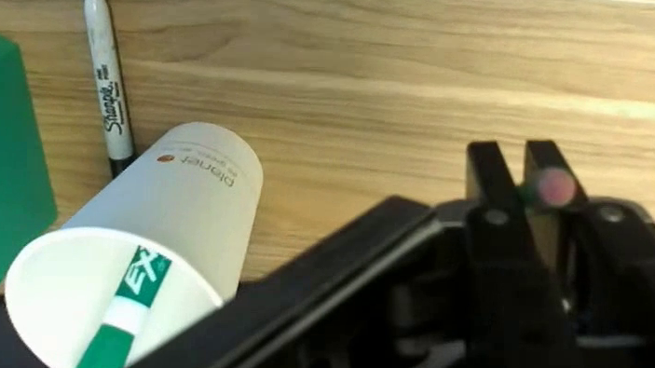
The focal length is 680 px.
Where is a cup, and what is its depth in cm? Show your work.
Pixel: (178, 204)
Edge pixels: (30, 349), (260, 165)
Apparent span = sqrt((260 - 30)^2 + (349 - 165)^2) = 295 px
True span ≈ 12.7 cm
Distance = focal length * true span / apparent span = 680 * 12.7 / 295 = 29.3 cm
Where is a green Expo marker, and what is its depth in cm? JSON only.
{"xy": [103, 360], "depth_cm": 27.5}
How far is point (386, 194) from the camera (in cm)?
36.2
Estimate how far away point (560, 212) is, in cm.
13.8
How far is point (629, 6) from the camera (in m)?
0.30
